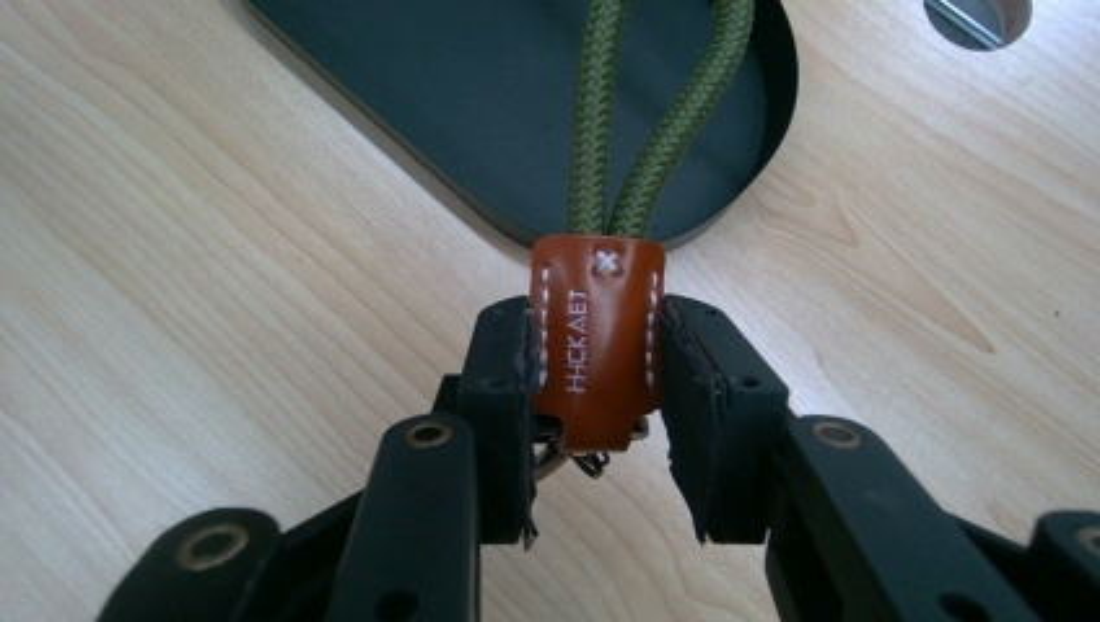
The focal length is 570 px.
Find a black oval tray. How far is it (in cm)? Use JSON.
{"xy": [455, 89], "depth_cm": 25.7}
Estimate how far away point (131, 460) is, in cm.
23.2
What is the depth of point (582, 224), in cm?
10.2
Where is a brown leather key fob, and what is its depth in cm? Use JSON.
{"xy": [597, 343], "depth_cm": 9.9}
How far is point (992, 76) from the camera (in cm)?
25.7
